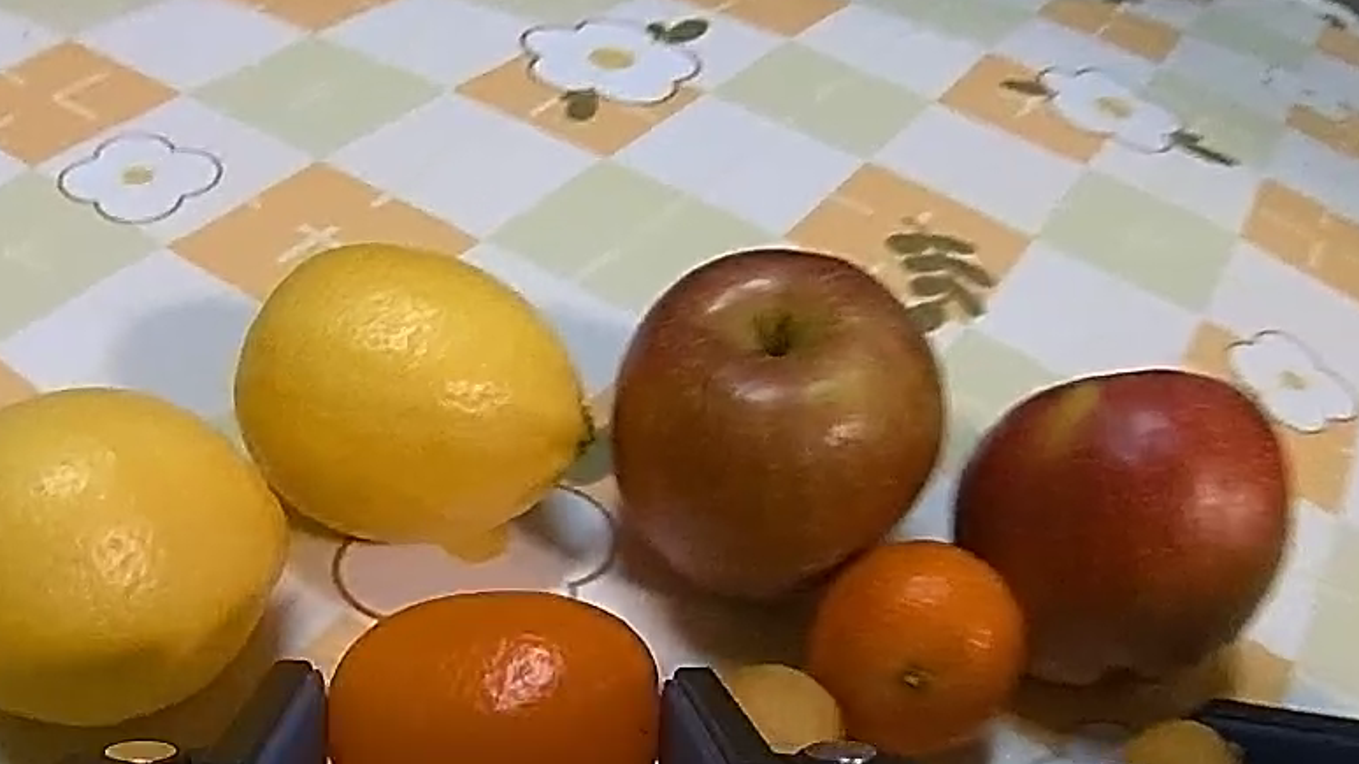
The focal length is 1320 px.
Q: Give me the width of the reddish-brown apple at pixel (778, 390), please. Tell me briefly.
A: Probably around 63 mm.
Q: Estimate the distance that separates the redder apple at pixel (1129, 501) and the small orange at pixel (487, 722). Tell me briefly.
A: approx 130 mm
Q: Can you tell how far the small orange at pixel (487, 722) is from the camera? Tell me briefly.
A: It's 145 mm away.
